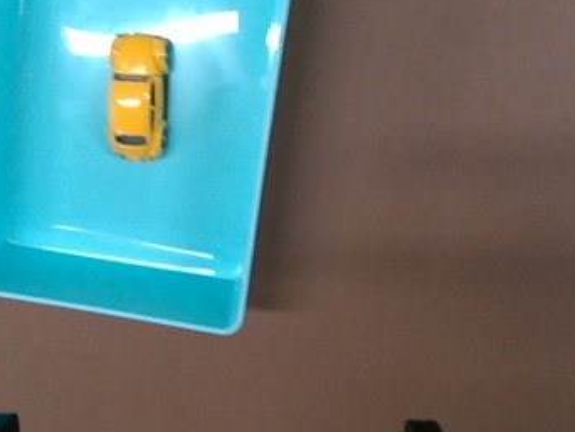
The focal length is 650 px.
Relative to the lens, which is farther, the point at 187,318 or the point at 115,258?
the point at 115,258

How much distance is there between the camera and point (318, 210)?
571mm

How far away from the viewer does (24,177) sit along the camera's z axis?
1.877 feet

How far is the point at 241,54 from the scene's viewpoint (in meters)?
0.55

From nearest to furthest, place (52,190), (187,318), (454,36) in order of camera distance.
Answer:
(187,318), (454,36), (52,190)

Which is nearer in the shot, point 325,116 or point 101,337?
point 325,116

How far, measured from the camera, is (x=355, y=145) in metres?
0.56

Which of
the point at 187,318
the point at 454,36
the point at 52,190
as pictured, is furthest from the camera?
the point at 52,190

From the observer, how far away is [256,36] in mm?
541

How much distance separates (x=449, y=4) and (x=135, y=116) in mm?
270

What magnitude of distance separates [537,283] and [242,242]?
0.850 ft

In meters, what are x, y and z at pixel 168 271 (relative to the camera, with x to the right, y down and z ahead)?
(-0.107, 0.050, 0.580)

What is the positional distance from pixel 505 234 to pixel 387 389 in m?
0.17

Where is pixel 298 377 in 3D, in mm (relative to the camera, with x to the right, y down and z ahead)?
(9, 149, 604)

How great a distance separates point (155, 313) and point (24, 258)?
0.486ft

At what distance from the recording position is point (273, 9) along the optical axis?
1.758 feet

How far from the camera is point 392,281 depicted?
1.910 feet

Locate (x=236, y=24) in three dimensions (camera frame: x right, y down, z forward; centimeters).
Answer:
(-4.3, -16.0, 54.0)

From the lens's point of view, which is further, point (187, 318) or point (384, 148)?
point (384, 148)

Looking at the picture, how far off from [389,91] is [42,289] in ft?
1.06

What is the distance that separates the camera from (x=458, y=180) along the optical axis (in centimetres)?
56.1

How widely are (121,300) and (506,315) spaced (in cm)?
33.3

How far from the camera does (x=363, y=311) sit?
58.9cm
